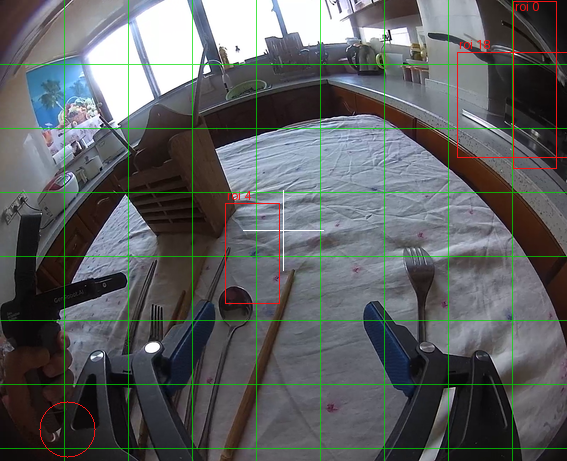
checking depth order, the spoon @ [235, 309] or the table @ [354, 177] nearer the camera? the spoon
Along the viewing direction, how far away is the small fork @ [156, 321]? 0.193 metres
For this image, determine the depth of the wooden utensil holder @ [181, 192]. 0.230 metres
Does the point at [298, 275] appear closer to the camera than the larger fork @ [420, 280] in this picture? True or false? false
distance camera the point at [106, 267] 0.296 metres
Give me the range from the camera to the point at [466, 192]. 0.221 metres
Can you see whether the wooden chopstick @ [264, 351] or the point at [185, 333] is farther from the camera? the wooden chopstick @ [264, 351]
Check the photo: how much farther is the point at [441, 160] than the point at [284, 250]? 0.129 metres
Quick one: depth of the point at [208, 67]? 1.303 metres
